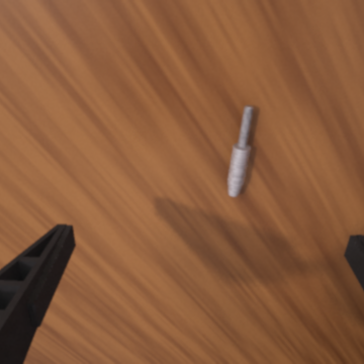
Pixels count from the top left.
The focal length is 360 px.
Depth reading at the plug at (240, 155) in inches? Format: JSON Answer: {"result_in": 5.9}
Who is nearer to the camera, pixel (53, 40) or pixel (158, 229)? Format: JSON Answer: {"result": "pixel (53, 40)"}
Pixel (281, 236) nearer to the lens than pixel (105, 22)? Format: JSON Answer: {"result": false}
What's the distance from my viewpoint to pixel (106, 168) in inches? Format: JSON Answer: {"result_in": 6.4}
